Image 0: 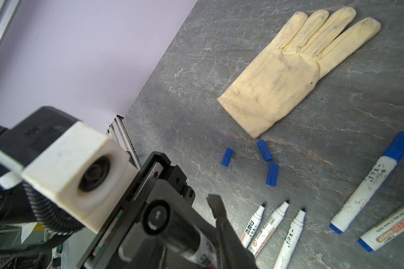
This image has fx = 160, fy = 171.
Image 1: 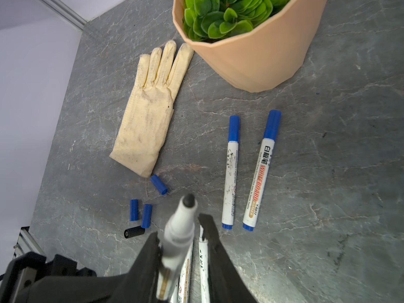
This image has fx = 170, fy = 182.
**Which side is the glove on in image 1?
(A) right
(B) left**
B

